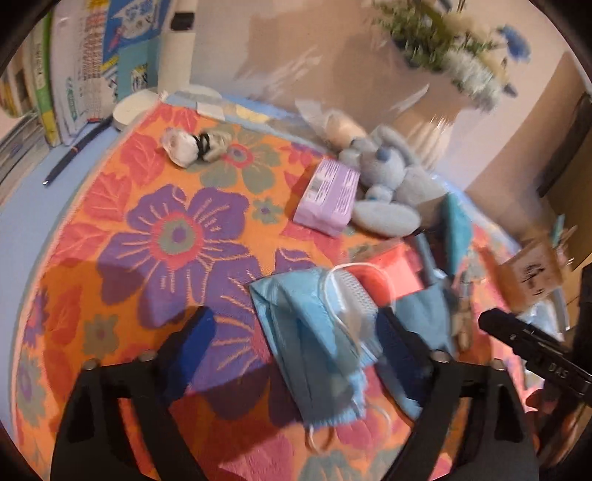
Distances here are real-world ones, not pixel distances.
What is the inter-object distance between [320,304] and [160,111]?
0.248 metres

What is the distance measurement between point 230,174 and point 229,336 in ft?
0.436

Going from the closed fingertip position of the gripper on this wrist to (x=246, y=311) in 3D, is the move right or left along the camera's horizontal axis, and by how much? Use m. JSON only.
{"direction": "left", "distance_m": 0.027}

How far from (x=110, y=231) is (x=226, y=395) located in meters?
0.131

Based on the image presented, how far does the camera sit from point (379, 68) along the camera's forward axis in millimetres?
251

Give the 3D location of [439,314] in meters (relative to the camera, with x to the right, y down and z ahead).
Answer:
(0.101, 0.047, 0.130)

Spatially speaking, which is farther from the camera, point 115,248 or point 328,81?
point 328,81

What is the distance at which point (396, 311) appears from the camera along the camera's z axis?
129mm

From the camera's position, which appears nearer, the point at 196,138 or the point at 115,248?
the point at 115,248

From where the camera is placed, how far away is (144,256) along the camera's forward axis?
0.124 meters

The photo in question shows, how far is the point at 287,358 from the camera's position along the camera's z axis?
11.1 cm

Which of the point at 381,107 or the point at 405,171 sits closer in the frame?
the point at 405,171

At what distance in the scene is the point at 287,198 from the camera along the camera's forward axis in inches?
7.52

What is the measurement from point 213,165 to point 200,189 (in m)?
0.033

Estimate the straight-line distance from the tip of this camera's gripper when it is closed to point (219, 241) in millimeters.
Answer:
66

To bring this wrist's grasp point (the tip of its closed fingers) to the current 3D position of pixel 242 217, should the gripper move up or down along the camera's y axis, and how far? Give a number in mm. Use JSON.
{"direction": "up", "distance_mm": 57}

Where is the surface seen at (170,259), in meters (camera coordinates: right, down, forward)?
(-0.078, 0.007, 0.130)

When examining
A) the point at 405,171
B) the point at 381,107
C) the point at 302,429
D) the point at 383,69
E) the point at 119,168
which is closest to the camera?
the point at 302,429

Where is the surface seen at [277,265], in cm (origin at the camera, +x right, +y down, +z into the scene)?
(-1.1, 1.2, 15.3)

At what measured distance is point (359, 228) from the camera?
20.1 centimetres

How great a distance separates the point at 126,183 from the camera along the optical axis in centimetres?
14.1

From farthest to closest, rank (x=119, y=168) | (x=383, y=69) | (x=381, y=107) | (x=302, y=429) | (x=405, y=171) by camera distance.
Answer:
(x=381, y=107) > (x=383, y=69) > (x=405, y=171) > (x=119, y=168) > (x=302, y=429)

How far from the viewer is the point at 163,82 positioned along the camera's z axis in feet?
0.716

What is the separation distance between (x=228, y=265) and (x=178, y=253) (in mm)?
34

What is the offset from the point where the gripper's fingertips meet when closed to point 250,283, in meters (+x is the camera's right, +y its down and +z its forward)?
(-0.027, -0.013, 0.008)

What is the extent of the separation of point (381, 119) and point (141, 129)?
1.161 ft

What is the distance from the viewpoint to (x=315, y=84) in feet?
0.952
